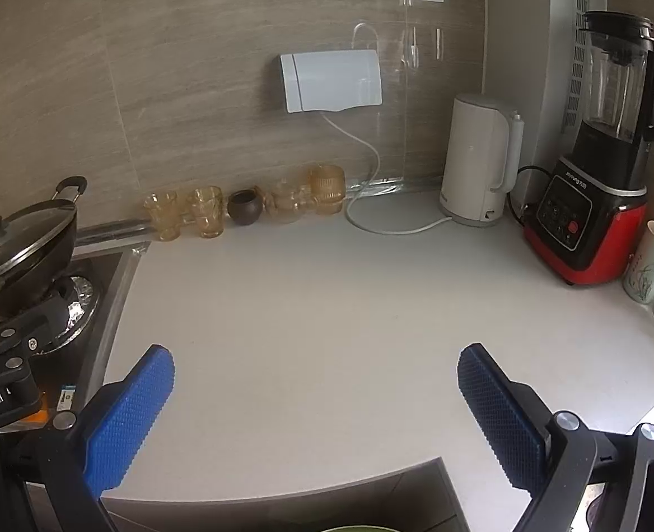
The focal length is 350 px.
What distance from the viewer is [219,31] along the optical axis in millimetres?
496

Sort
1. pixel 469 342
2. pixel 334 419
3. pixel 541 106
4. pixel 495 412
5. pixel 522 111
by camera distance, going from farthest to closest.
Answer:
pixel 522 111 → pixel 541 106 → pixel 469 342 → pixel 334 419 → pixel 495 412

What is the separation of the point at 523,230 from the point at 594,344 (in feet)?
0.944

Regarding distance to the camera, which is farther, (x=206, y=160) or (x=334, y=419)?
(x=206, y=160)

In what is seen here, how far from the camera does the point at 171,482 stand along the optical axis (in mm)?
299

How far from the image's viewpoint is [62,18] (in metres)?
0.374

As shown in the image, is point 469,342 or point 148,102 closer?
point 469,342

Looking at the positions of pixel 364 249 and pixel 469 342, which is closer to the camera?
pixel 469 342

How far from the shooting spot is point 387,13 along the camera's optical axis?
1.752ft

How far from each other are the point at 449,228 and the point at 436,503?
0.504 m

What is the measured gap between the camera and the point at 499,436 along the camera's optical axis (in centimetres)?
8.0

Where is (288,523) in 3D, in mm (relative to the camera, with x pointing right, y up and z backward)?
(-55, -397, -420)

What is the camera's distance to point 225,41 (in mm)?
511

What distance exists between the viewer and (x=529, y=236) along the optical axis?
592mm

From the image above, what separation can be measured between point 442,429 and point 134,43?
0.775 meters

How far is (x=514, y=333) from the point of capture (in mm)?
445

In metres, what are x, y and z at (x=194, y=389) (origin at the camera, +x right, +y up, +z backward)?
(-0.169, -0.161, -0.401)

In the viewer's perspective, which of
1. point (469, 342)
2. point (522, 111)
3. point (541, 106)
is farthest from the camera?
point (522, 111)

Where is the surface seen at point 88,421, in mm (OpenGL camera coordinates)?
(-60, -41, -66)

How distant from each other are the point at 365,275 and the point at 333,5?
0.503 m

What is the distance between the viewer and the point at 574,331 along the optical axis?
1.416 ft

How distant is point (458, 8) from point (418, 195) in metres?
0.449

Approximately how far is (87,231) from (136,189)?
6.97 inches
